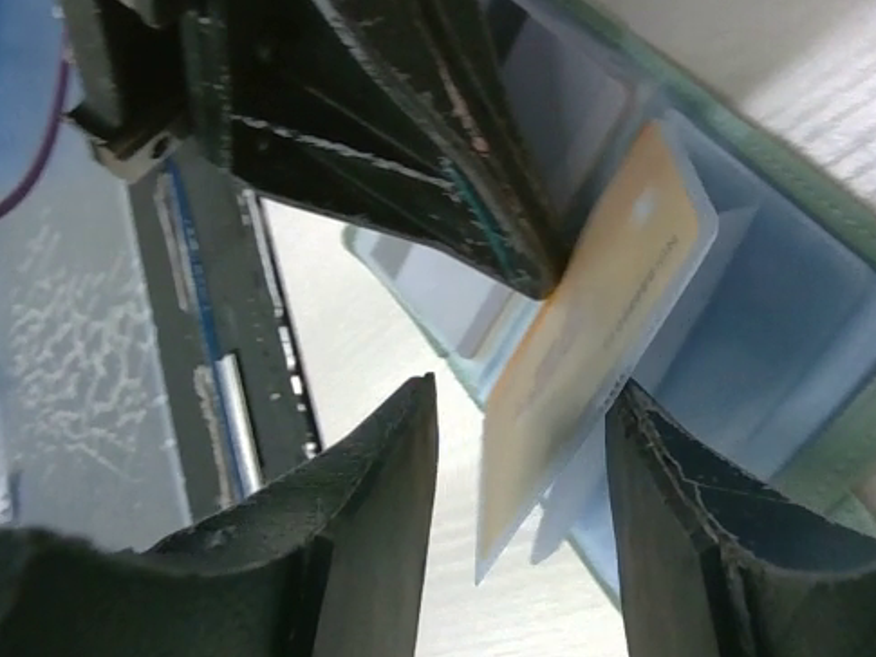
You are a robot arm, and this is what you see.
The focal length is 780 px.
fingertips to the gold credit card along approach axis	1.9 cm
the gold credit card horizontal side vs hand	Right
